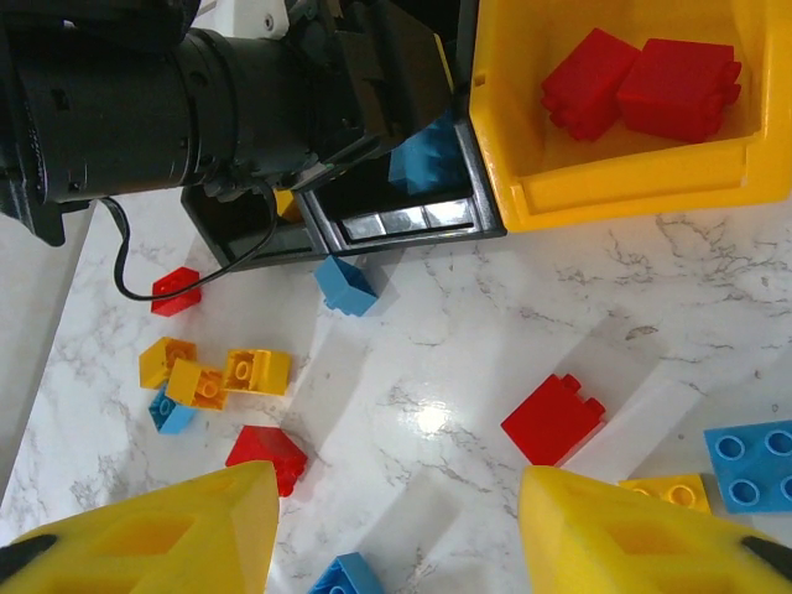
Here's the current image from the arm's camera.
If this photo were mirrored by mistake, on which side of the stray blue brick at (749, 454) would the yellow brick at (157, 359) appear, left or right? right
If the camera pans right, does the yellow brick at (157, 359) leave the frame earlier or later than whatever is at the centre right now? earlier
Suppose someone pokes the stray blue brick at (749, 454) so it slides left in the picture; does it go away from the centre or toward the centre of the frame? toward the centre
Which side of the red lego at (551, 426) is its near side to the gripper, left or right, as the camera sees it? left
